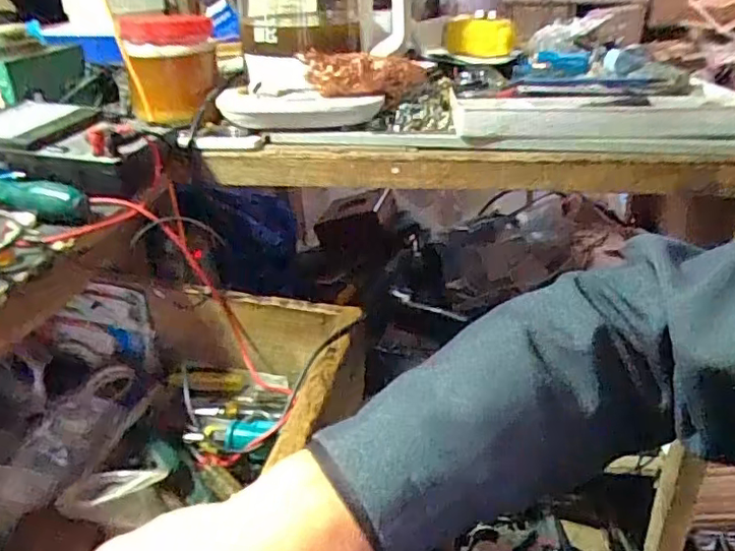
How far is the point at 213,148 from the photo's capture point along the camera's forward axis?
0.60 m

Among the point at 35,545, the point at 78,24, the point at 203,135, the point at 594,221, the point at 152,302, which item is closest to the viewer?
the point at 35,545

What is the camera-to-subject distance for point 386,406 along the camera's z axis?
0.30 metres

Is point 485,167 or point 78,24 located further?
point 78,24

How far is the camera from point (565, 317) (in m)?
0.32

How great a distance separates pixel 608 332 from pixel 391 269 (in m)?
0.64

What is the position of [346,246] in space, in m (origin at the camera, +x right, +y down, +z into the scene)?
(-0.036, -0.049, 1.020)

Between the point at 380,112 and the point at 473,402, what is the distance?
0.39 m

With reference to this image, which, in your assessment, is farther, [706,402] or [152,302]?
[152,302]

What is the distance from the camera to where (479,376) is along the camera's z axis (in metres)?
0.30

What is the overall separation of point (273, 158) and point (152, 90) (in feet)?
0.54

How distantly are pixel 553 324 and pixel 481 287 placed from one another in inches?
24.91

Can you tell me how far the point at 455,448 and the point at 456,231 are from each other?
71.8cm

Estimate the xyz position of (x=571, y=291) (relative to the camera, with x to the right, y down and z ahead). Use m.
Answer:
(0.113, 0.009, 0.333)

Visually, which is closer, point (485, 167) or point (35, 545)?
point (35, 545)

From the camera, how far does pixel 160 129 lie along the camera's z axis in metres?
0.58

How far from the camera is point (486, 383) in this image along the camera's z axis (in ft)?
0.97

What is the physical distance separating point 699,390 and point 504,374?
0.09m

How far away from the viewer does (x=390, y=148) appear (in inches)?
22.82

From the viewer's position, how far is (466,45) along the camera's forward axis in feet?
2.31

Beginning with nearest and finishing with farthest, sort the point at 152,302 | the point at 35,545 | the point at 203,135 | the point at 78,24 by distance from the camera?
the point at 35,545 < the point at 152,302 < the point at 203,135 < the point at 78,24

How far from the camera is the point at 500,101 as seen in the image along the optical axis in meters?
0.56

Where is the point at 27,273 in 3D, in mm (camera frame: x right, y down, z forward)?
(-233, -1, 417)
